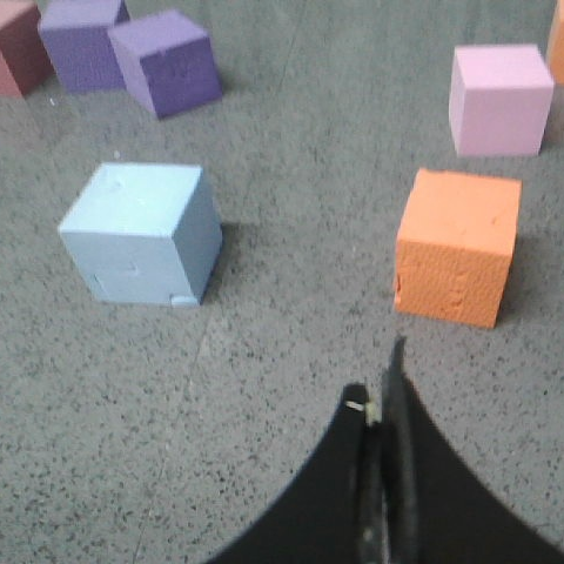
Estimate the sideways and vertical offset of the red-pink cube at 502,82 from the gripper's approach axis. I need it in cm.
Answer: You'd move 8.7 centimeters right and 5.0 centimeters up.
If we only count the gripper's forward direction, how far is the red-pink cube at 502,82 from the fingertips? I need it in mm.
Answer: Still 325 millimeters.
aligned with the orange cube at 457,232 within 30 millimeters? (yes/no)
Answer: no
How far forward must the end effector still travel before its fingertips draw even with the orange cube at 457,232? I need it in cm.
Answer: 18.8 centimeters.
